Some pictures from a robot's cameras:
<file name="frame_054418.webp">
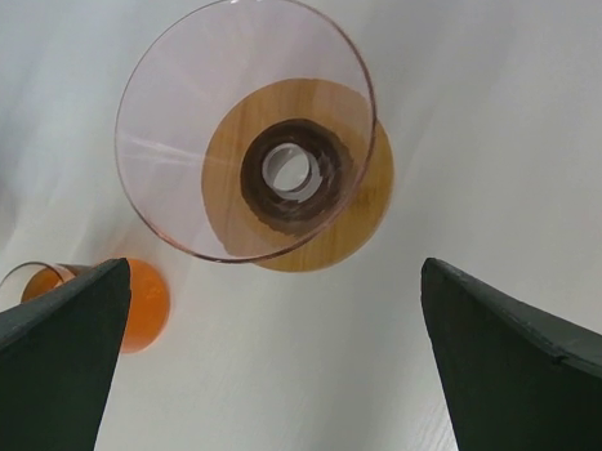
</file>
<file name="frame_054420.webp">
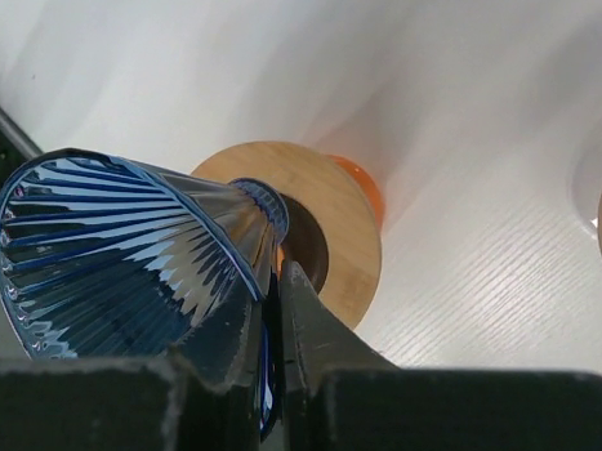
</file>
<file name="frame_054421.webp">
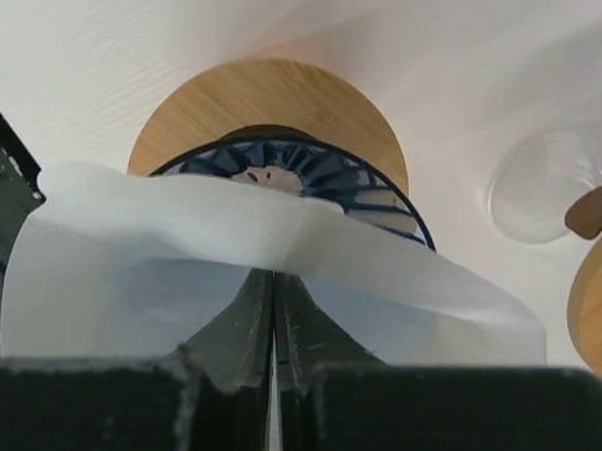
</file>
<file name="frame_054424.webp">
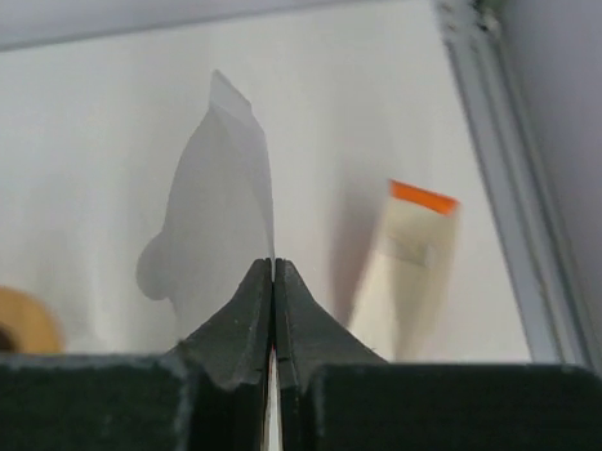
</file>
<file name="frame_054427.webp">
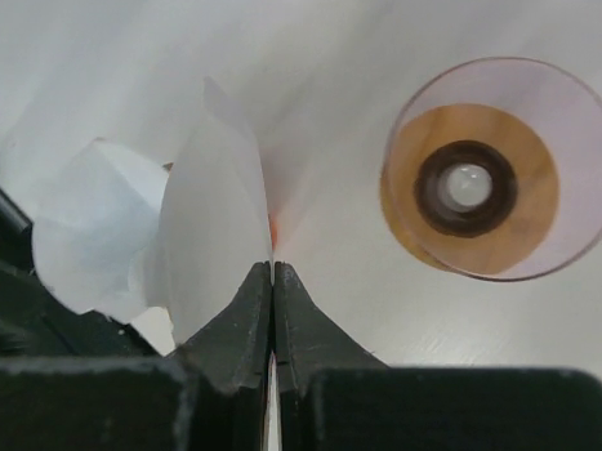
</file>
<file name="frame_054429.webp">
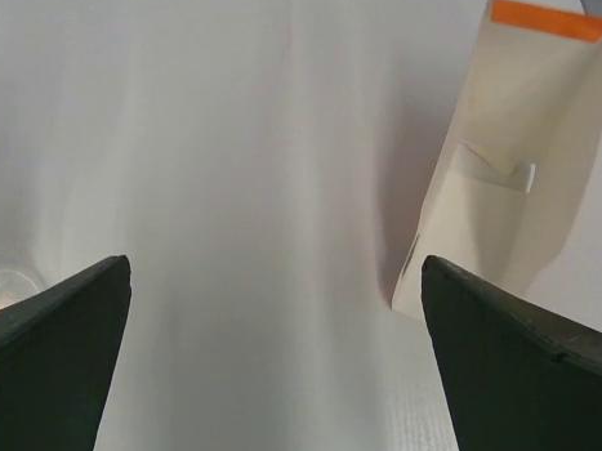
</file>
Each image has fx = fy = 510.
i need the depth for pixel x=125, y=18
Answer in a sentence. From where the picture was taken, pixel x=125, y=18 is about 40.7 cm away.
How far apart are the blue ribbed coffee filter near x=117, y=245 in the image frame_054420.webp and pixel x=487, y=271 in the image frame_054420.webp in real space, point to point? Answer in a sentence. The segment joining the blue ribbed coffee filter near x=117, y=245 in the image frame_054420.webp and pixel x=487, y=271 in the image frame_054420.webp has a length of 28.1 cm.
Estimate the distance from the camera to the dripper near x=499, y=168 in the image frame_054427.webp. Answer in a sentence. Seen from the camera, the dripper near x=499, y=168 in the image frame_054427.webp lies at a depth of 35.0 cm.
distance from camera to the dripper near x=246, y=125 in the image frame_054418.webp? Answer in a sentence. The depth of the dripper near x=246, y=125 in the image frame_054418.webp is 31.7 cm.
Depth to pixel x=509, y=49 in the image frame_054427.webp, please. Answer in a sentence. The z-distance from the camera to pixel x=509, y=49 in the image frame_054427.webp is 49.4 cm.
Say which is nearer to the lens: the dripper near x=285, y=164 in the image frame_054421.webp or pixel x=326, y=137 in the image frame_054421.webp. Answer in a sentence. The dripper near x=285, y=164 in the image frame_054421.webp and pixel x=326, y=137 in the image frame_054421.webp differ in depth, and the closer of them is the dripper near x=285, y=164 in the image frame_054421.webp.
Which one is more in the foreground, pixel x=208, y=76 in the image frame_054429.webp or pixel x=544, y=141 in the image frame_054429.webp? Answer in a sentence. In the comparison between pixel x=208, y=76 in the image frame_054429.webp and pixel x=544, y=141 in the image frame_054429.webp, the closer to the camera is pixel x=544, y=141 in the image frame_054429.webp.
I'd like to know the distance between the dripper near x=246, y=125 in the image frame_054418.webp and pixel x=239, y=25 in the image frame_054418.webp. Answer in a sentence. The vector from the dripper near x=246, y=125 in the image frame_054418.webp to pixel x=239, y=25 in the image frame_054418.webp has a length of 9.5 cm.
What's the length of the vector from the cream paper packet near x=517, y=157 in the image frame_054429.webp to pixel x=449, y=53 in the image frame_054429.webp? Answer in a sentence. The vector from the cream paper packet near x=517, y=157 in the image frame_054429.webp to pixel x=449, y=53 in the image frame_054429.webp has a length of 10.0 cm.
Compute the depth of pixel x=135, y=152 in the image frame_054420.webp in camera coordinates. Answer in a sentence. The camera sees pixel x=135, y=152 in the image frame_054420.webp at a depth of 44.0 cm.
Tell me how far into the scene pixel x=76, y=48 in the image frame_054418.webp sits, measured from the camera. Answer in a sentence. The range from the camera to pixel x=76, y=48 in the image frame_054418.webp is 53.9 cm.
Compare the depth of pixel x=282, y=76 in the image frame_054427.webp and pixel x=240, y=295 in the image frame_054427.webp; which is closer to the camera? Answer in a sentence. Between pixel x=240, y=295 in the image frame_054427.webp and pixel x=282, y=76 in the image frame_054427.webp, the nearer to the camera turns out to be pixel x=240, y=295 in the image frame_054427.webp.
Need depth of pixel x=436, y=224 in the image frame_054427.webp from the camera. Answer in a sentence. The camera sees pixel x=436, y=224 in the image frame_054427.webp at a depth of 35.7 cm.
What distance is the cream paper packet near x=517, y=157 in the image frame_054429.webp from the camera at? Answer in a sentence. The range from the camera to the cream paper packet near x=517, y=157 in the image frame_054429.webp is 31.9 cm.
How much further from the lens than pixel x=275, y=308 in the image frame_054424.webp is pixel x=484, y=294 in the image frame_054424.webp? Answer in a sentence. The depth of pixel x=484, y=294 in the image frame_054424.webp exceeds that of pixel x=275, y=308 in the image frame_054424.webp by 38.4 cm.
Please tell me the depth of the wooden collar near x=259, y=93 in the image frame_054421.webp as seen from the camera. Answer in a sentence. Relative to the camera, the wooden collar near x=259, y=93 in the image frame_054421.webp sits at a depth of 19.3 cm.
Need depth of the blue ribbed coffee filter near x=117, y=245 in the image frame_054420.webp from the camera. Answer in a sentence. From where the picture was taken, the blue ribbed coffee filter near x=117, y=245 in the image frame_054420.webp is about 17.3 cm away.
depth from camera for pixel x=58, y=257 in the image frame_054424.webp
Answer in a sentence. Measured from the camera, pixel x=58, y=257 in the image frame_054424.webp is 50.5 cm away.
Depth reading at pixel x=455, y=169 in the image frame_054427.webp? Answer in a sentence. Looking through the camera, pixel x=455, y=169 in the image frame_054427.webp is about 35.3 cm away.
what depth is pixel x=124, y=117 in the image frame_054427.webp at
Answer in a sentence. Relative to the camera, pixel x=124, y=117 in the image frame_054427.webp sits at a depth of 56.8 cm.
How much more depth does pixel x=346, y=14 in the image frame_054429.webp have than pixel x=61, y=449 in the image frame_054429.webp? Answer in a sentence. The distance from the camera to pixel x=346, y=14 in the image frame_054429.webp minus the distance to pixel x=61, y=449 in the image frame_054429.webp comes out to 28.5 cm.
